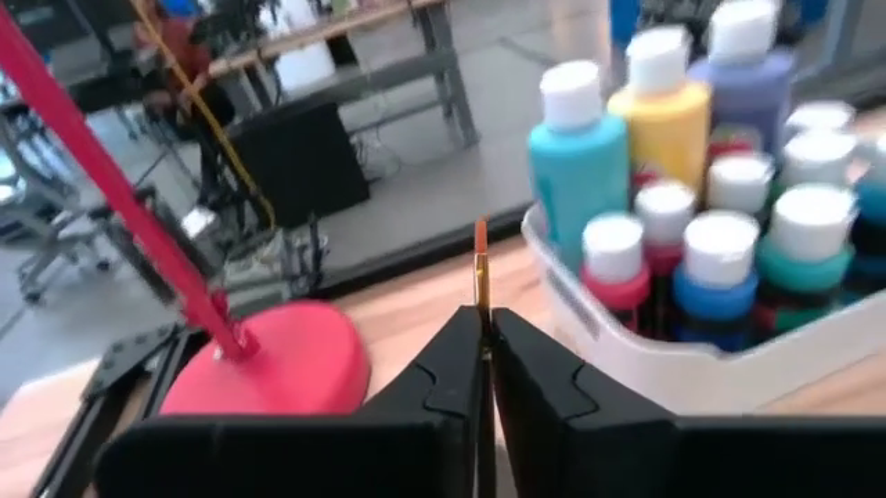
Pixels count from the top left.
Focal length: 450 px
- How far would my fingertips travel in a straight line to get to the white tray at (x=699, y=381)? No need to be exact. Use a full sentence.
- The gap between the jaw tips and the white tray at (x=699, y=381) is about 14 cm.
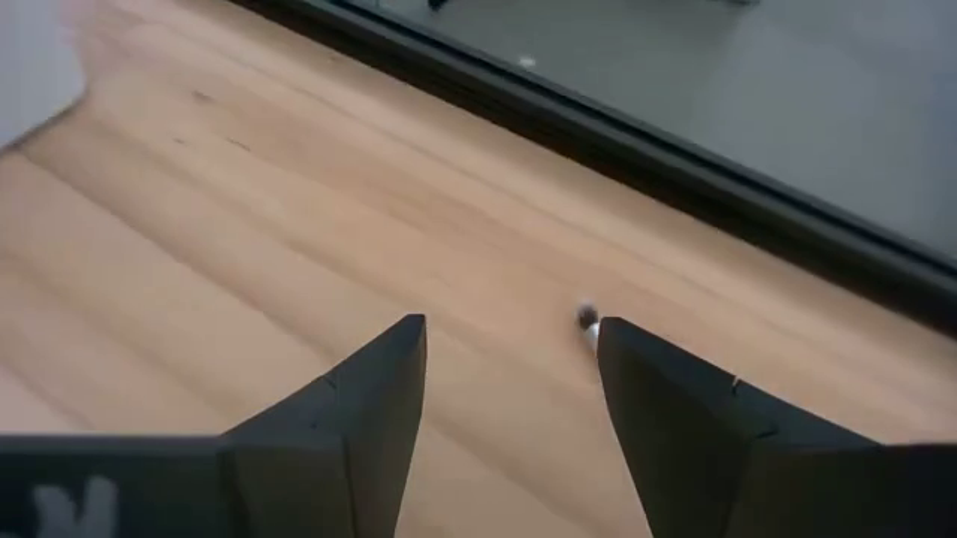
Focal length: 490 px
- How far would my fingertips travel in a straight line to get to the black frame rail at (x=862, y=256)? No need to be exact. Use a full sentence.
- The gap between the jaw tips and the black frame rail at (x=862, y=256) is about 16 cm.
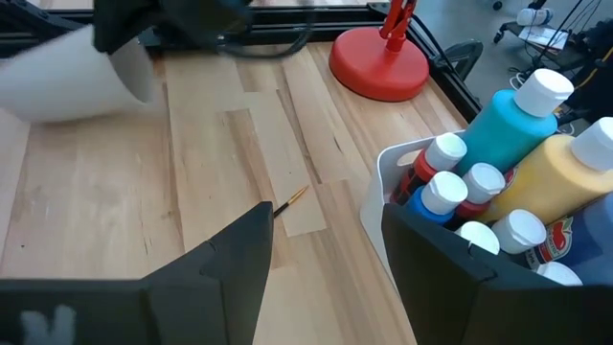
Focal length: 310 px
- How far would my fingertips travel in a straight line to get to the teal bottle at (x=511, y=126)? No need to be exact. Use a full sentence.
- The gap between the jaw tips and the teal bottle at (x=511, y=126) is about 19 cm.
